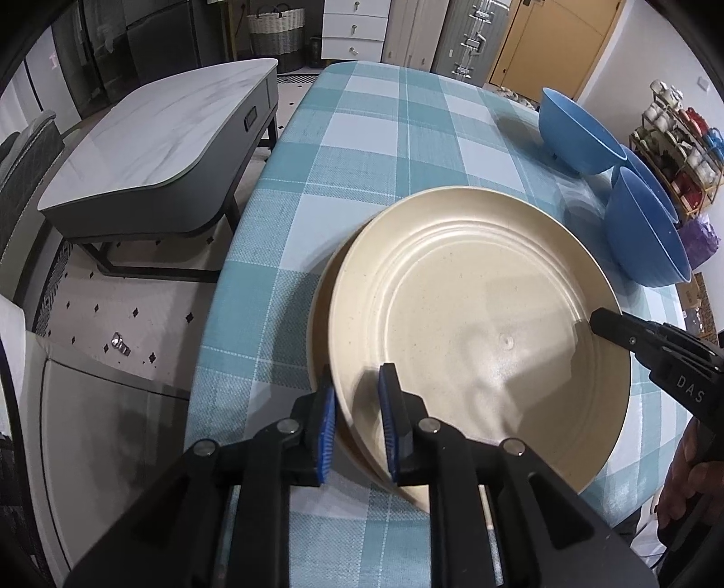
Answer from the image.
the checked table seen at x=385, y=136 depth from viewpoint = 25.5 cm
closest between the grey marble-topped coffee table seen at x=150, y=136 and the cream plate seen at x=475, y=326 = The cream plate
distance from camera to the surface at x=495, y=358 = 14.4 cm
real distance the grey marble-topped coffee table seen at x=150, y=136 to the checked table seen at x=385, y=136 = 49.3 cm
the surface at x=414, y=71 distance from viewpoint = 36.7 cm
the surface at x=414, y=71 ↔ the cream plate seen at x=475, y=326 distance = 47.9 cm
